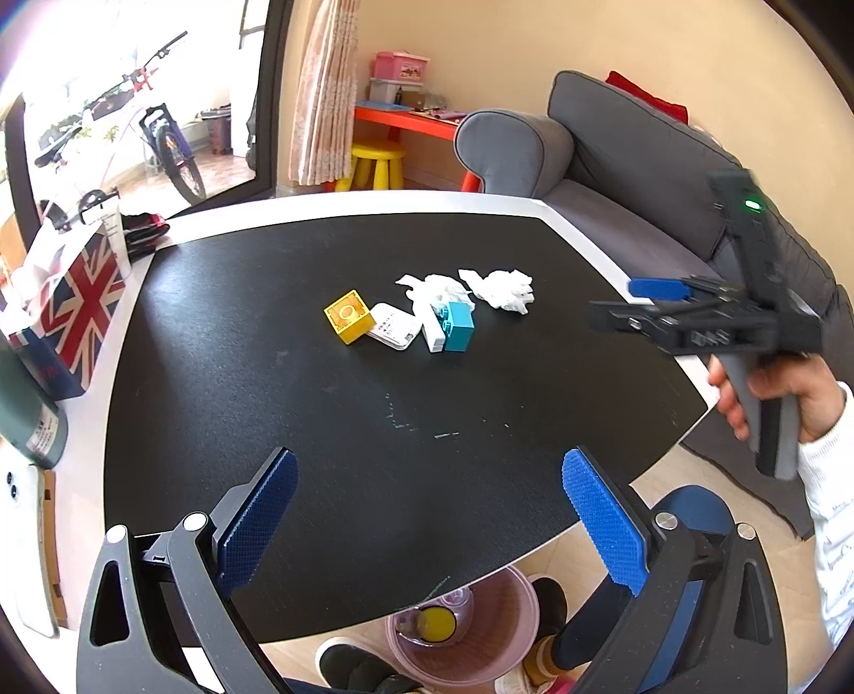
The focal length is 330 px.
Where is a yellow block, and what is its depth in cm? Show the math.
Pixel: (348, 316)
Edges: (333, 328), (366, 306)
Size in pixels = √((366 − 333)² + (328 − 306)²) = 40 px
True size ≈ 3.3 cm
Distance = focal length × true size ÷ size in pixels = 330 × 3.3 ÷ 40 = 27.2 cm
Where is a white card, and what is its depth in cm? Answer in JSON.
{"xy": [394, 334], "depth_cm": 28.0}
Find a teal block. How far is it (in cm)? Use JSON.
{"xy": [458, 325], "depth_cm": 26.9}
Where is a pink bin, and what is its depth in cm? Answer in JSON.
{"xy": [463, 624], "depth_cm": 46.6}
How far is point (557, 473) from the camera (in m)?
0.233
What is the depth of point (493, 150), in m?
0.637
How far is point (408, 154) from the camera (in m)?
1.539
